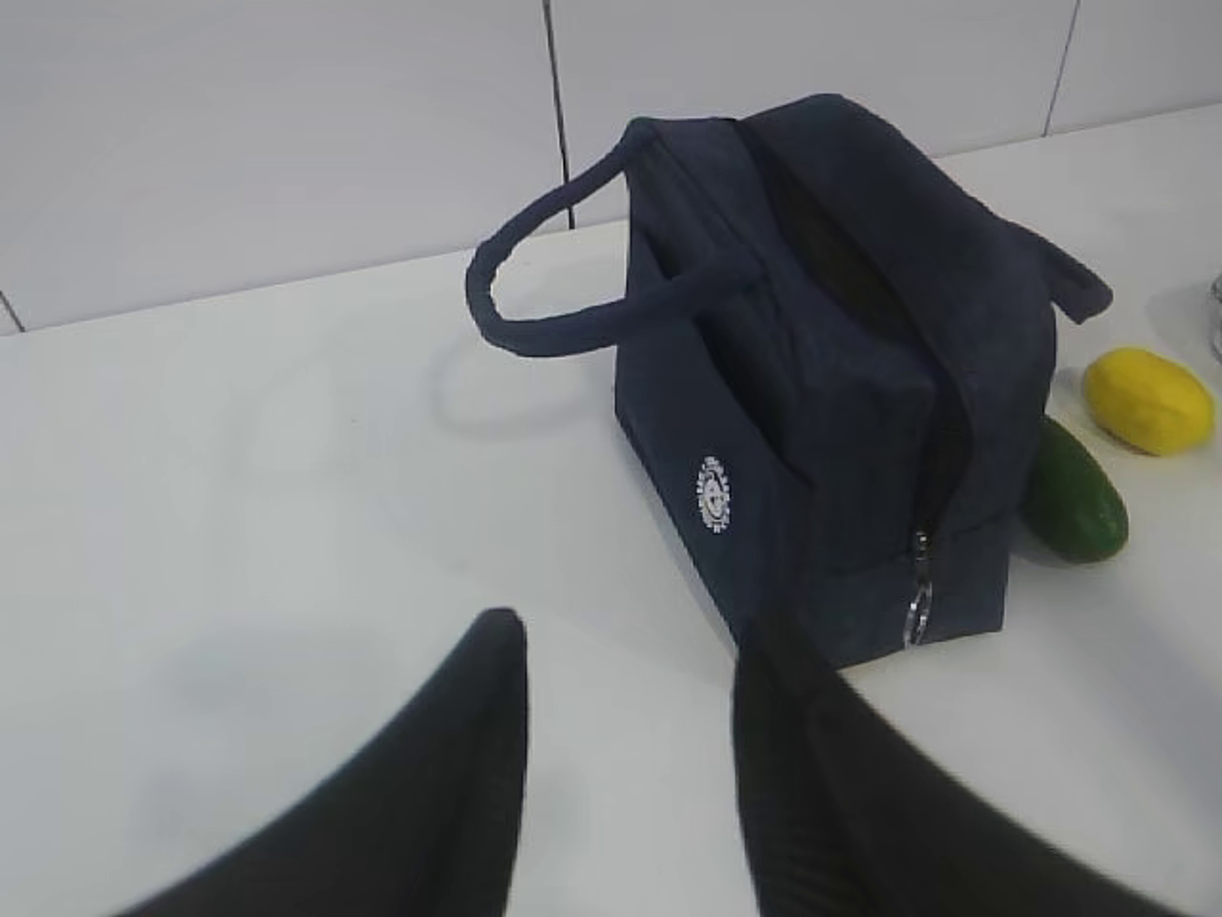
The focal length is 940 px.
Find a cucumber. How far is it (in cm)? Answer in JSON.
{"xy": [1074, 501], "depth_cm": 46.7}
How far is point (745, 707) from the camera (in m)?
0.11
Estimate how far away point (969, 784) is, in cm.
39.8
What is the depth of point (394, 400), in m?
0.59
